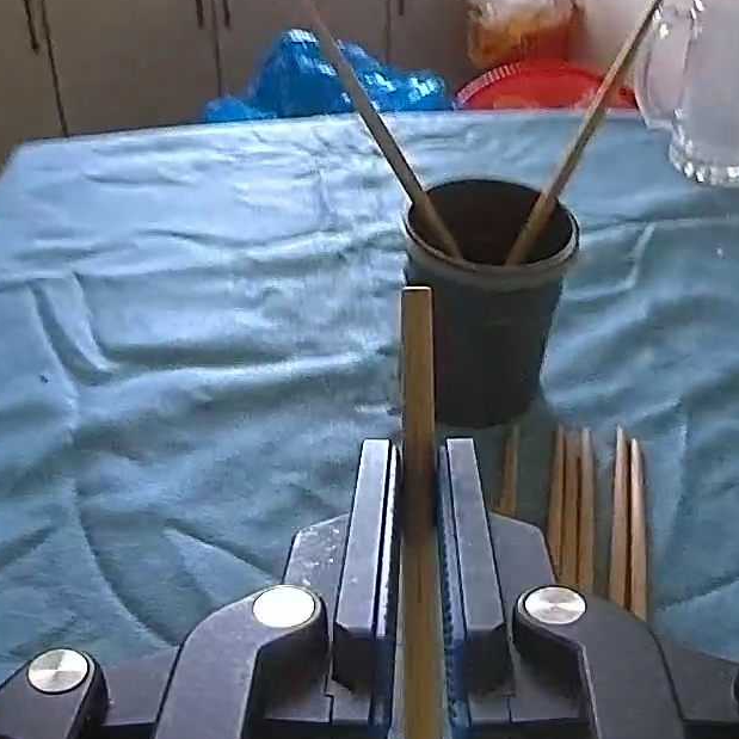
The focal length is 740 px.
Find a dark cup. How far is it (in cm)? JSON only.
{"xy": [494, 313], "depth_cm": 32.2}
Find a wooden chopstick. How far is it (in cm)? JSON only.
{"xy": [601, 103], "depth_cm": 34.1}
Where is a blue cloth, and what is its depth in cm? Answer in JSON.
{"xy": [142, 373], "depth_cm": 38.3}
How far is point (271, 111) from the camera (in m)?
1.010
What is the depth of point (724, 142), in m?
0.588
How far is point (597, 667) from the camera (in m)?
0.068
